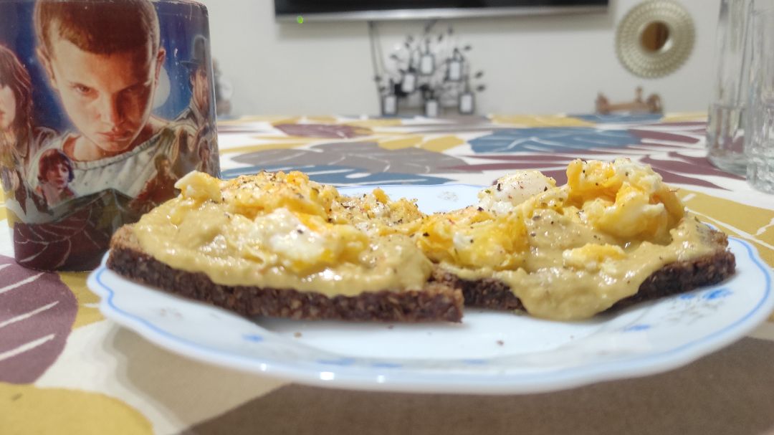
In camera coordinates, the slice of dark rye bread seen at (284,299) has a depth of 25.3 cm.
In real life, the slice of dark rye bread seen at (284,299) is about 10.5 cm long.
